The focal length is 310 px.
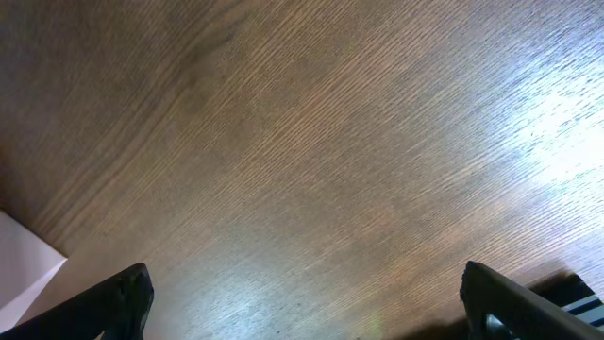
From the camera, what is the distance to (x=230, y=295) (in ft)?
1.02

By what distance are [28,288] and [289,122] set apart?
295 millimetres

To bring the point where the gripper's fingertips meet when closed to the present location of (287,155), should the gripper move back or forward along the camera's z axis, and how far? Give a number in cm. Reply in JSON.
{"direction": "forward", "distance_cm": 14.7}

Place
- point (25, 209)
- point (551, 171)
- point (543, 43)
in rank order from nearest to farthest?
point (543, 43)
point (551, 171)
point (25, 209)

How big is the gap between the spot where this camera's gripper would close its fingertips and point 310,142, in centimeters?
15.1

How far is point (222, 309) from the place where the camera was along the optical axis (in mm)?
321

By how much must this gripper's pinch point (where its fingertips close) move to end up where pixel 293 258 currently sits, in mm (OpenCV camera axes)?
(-6, 47, 186)

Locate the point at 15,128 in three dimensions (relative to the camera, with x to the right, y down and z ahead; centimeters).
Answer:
(-25.5, -3.6, 27.3)

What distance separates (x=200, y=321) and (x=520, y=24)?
384mm

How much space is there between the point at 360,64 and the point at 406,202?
0.11 m

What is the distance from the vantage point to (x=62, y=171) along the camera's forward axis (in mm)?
283

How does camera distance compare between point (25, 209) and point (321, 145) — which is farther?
point (25, 209)

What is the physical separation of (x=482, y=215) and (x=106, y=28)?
12.56 inches

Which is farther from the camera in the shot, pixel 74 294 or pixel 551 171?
pixel 74 294

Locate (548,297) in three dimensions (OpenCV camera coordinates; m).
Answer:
(0.206, 0.107, 0.250)

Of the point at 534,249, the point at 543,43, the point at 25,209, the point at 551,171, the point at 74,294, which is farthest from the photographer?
the point at 74,294

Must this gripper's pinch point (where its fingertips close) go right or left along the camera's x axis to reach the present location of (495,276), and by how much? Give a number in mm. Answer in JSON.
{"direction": "right", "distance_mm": 52}

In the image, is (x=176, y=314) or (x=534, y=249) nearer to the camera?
(x=534, y=249)

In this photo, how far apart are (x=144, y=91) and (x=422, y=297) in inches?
11.60

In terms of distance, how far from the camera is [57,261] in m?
0.32

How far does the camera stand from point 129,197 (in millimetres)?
283

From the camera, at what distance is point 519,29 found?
0.611 feet

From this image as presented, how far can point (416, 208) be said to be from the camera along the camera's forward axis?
0.797 ft

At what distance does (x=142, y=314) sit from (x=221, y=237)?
196mm

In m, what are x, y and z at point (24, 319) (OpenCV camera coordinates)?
(-0.342, 0.188, 0.378)

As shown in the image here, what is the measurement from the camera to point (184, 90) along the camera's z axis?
235 mm

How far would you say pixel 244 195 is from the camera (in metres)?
0.26
